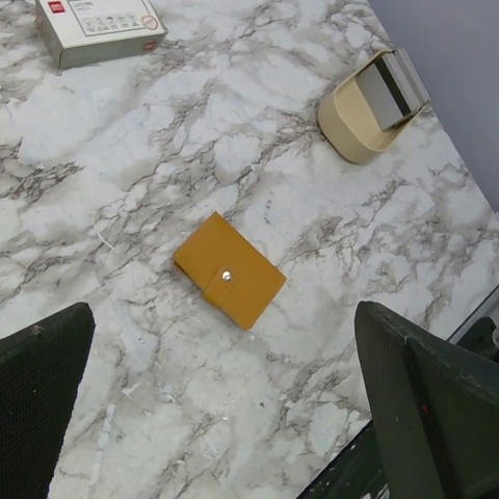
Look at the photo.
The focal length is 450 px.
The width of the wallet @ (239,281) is ten centimetres.
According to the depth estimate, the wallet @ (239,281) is forty-five centimetres from the camera.
